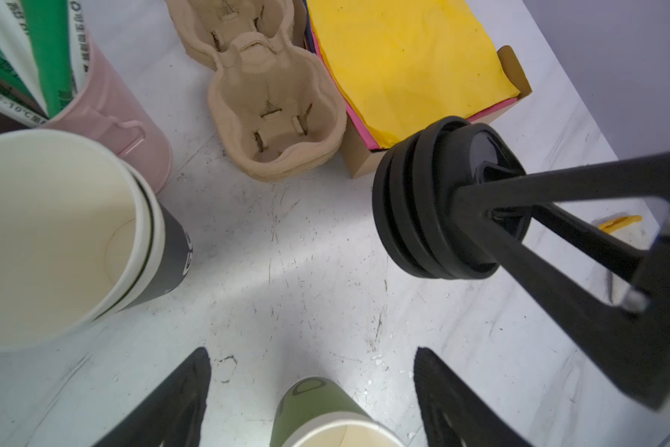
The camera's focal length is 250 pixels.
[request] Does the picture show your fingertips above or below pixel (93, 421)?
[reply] above
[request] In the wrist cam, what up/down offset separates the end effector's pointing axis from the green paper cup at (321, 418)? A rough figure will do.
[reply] down: 6cm
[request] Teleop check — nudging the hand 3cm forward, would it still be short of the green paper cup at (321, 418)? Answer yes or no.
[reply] no
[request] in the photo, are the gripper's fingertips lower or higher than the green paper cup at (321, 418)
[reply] higher
